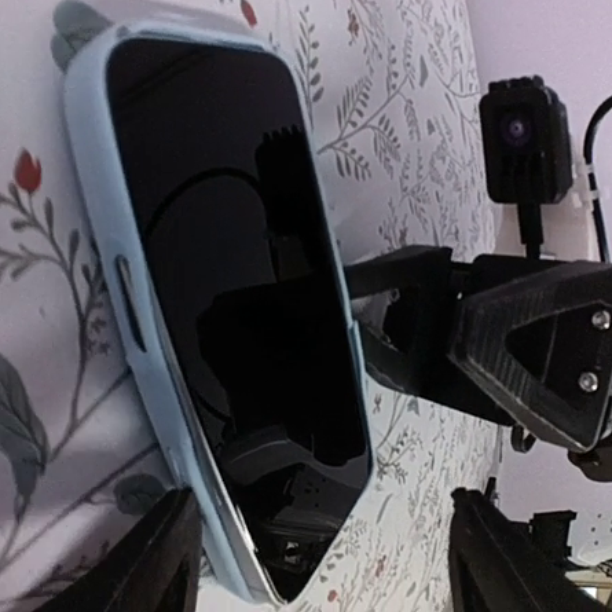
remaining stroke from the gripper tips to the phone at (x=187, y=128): 1.2 inches
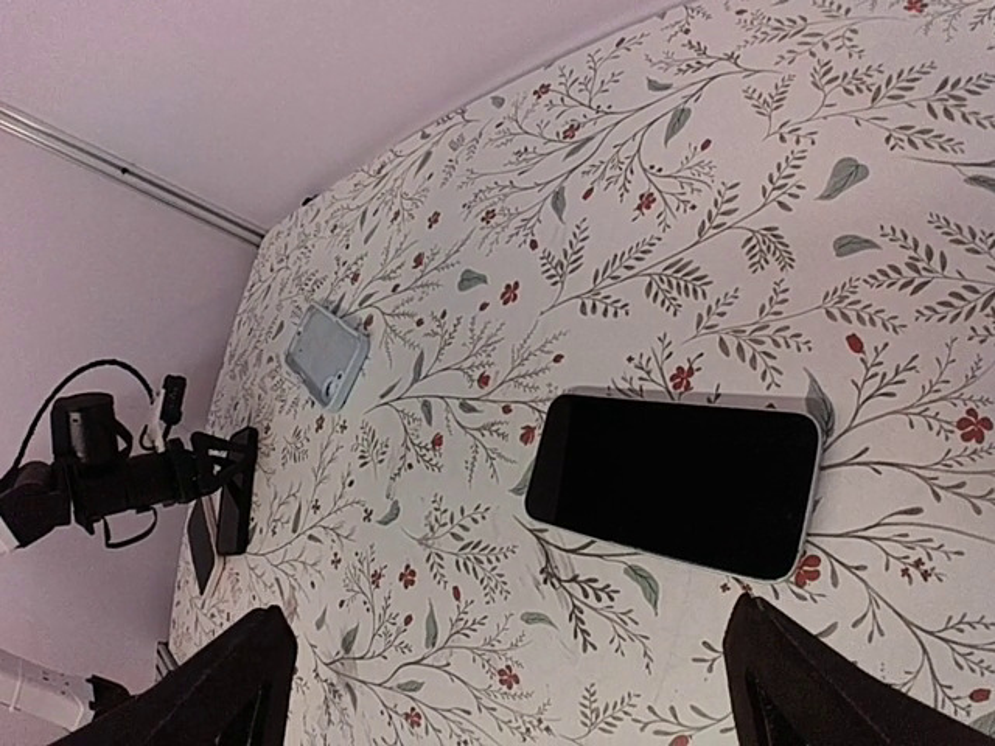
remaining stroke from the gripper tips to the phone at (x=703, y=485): 4.3 inches
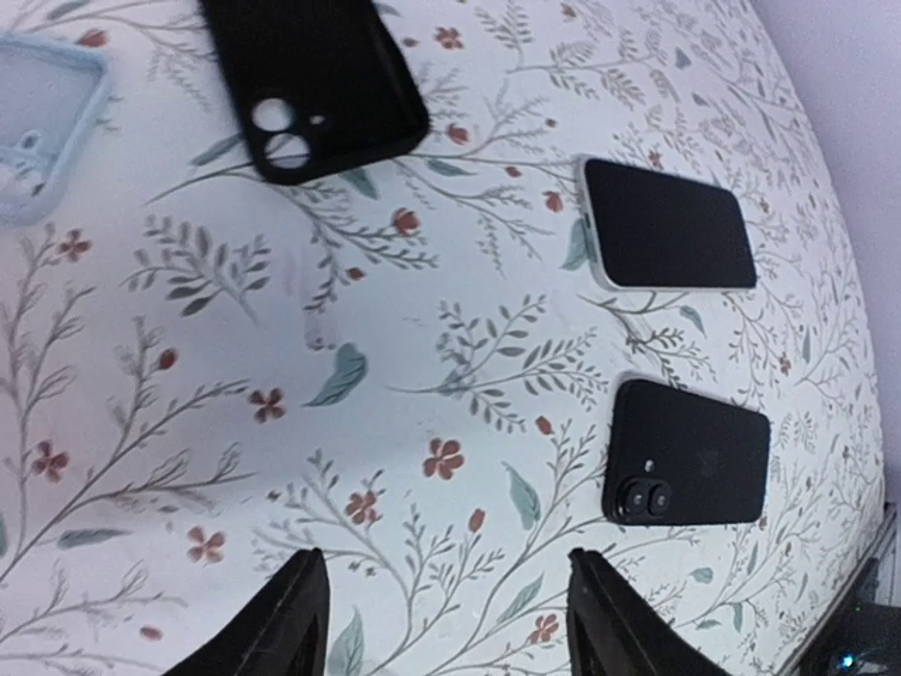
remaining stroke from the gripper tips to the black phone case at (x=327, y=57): 5.9 inches
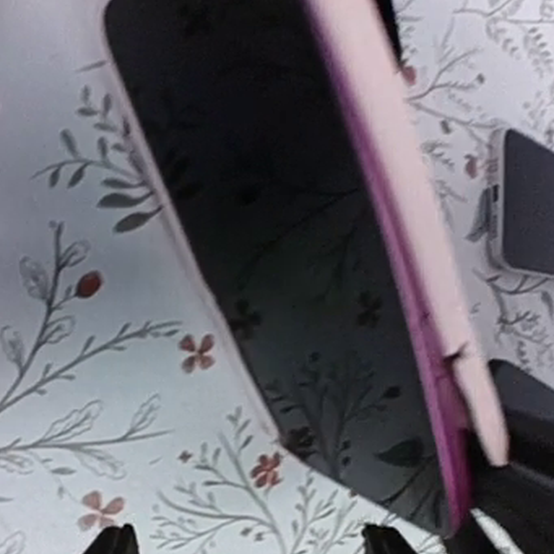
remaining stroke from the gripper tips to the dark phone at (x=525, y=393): 5.8 inches
